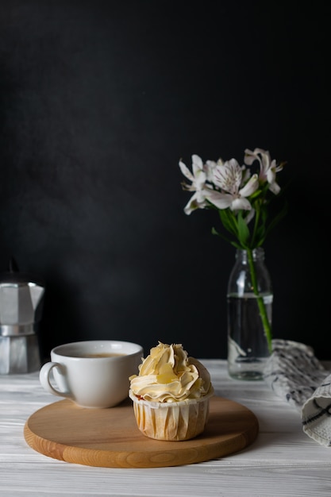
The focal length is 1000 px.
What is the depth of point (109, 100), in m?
1.406
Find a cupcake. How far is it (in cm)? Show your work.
Location: (171, 394)
Opposite edges: (167, 344), (174, 440)
Size in the image = √((174 - 167)² + (440 - 344)²) = 96 px
True size ≈ 9.4 cm
Distance = focal length · true size / size in the image = 1000 · 9.4 / 96 = 97.9 cm
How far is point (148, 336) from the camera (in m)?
1.429
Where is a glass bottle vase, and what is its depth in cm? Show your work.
Location: (249, 315)
Opposite edges: (246, 379), (254, 248)
Size in the image = √((254 - 246)² + (379 - 248)²) = 131 px
True size ≈ 17.0 cm
Distance = focal length · true size / size in the image = 1000 · 17.0 / 131 = 129.8 cm
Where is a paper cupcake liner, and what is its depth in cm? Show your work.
Location: (171, 418)
Opposite edges: (136, 418), (207, 417)
Size in the image = √((207 - 136)² + (418 - 417)²) = 71 px
True size ≈ 7.0 cm
Distance = focal length · true size / size in the image = 1000 · 7.0 / 71 = 98.6 cm
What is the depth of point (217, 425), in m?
1.020
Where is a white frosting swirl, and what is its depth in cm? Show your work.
Location: (170, 375)
Opposite edges: (130, 376), (209, 376)
Size in the image = 209 - 130 = 79 px
True size ≈ 7.9 cm
Distance = focal length · true size / size in the image = 1000 · 7.9 / 79 = 100.0 cm
